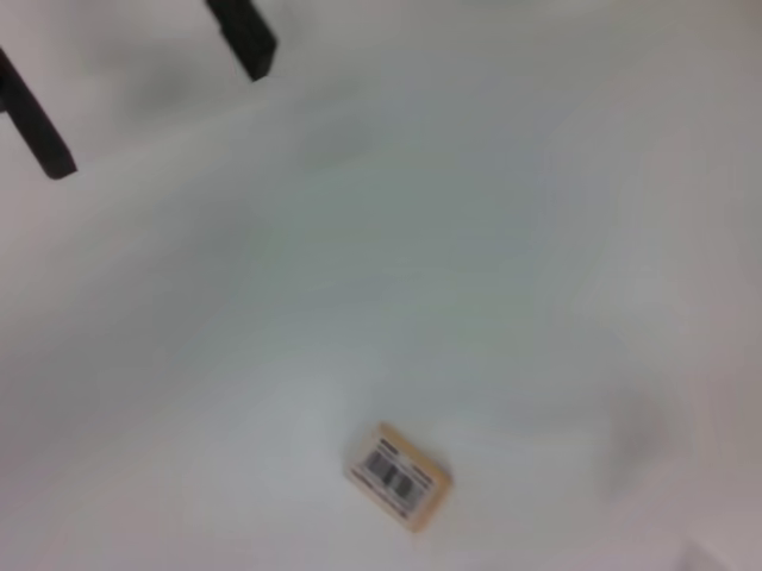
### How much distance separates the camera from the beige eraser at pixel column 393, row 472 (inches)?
About 10.0 in from the camera.

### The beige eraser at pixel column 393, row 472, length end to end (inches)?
My estimate is 1.3 in.

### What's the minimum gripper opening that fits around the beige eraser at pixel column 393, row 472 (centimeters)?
Looks like 2.3 cm.

